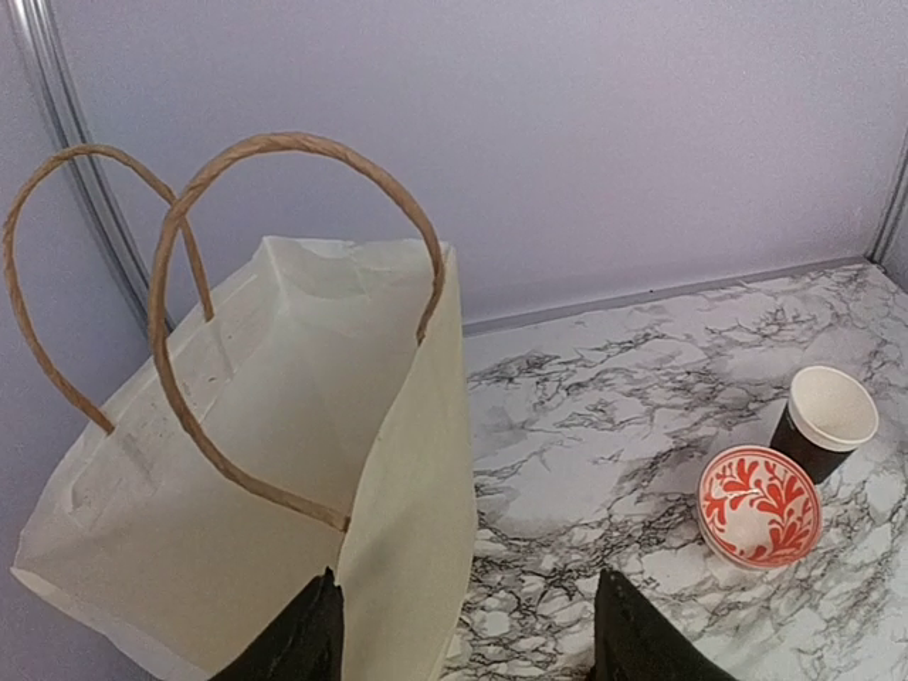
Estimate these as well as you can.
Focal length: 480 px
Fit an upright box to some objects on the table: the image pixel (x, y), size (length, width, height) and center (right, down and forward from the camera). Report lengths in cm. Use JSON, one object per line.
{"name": "red patterned bowl", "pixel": [758, 508], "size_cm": [11.2, 9.9, 5.3], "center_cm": [25.4, 14.9, 33.7]}

